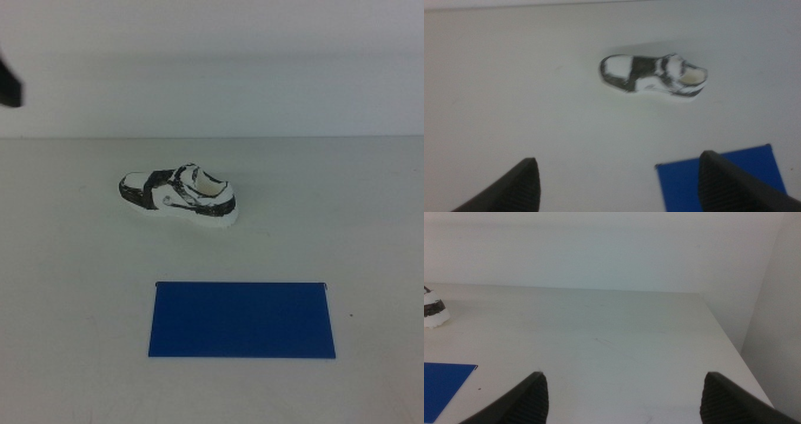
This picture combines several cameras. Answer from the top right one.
Projected onto the approach axis, the distance from the fingertips to the shoe at <653, 75> comes to 275 mm.
The lateral move that lines the hand up with the shoe at <653, 75> is 57 mm right.
